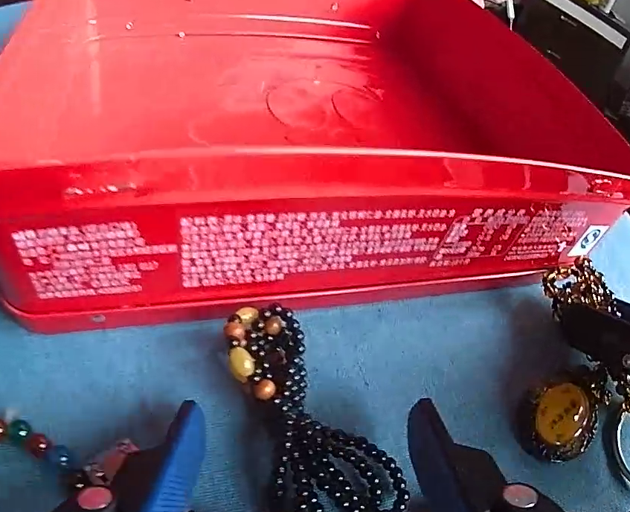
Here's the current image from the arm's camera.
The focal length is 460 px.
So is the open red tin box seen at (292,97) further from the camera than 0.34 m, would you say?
no
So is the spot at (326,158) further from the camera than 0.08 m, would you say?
yes
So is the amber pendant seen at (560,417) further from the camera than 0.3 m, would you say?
no
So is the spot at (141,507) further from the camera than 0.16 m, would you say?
no
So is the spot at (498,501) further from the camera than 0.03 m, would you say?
yes
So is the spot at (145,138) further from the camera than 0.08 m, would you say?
yes
